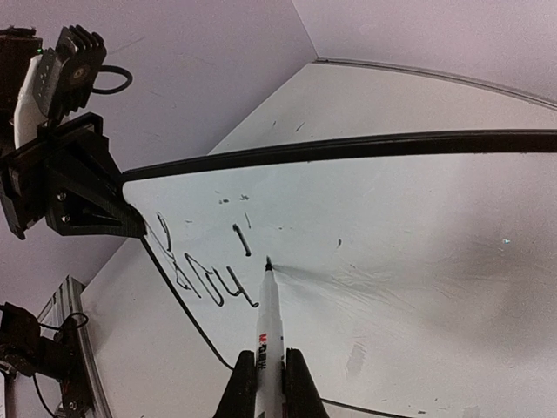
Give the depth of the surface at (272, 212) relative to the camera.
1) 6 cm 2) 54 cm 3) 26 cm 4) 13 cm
4
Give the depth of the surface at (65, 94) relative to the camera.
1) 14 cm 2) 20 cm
1
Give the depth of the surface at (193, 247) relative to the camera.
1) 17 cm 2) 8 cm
1
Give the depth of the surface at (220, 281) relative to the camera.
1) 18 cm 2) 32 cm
1
